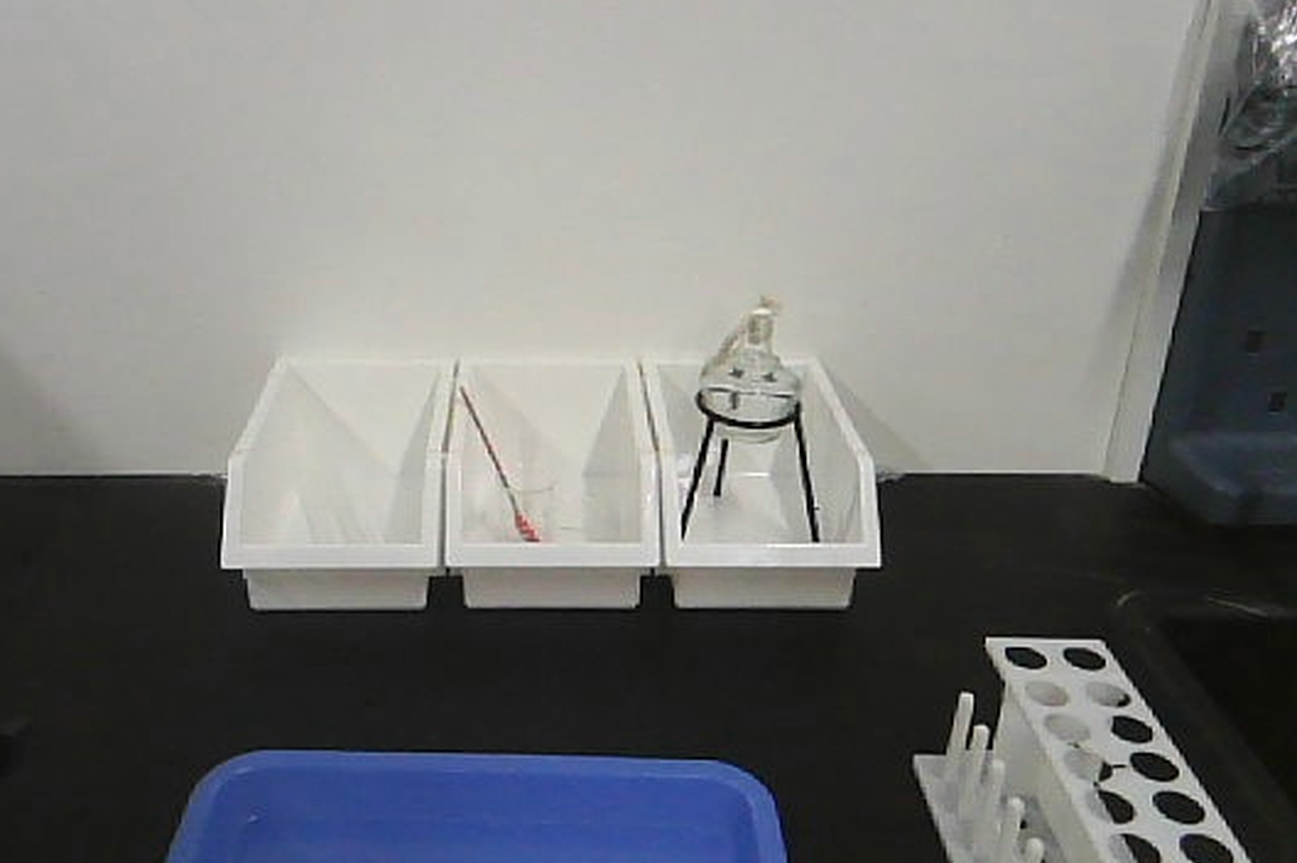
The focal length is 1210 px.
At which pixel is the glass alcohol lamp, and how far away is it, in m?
(746, 386), 0.937 m
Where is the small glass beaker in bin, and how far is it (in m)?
(533, 503), 1.015 m
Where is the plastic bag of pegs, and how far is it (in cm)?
(1268, 136), 87.5 cm
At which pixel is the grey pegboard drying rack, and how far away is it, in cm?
(1256, 270), 98.2 cm
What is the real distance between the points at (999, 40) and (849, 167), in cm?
14.7
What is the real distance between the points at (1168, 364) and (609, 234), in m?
0.486
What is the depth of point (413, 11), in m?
0.926
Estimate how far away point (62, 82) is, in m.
0.957
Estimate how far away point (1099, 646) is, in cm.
70.8
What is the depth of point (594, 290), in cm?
101.8
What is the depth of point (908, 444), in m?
1.078
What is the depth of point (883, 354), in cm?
104.0
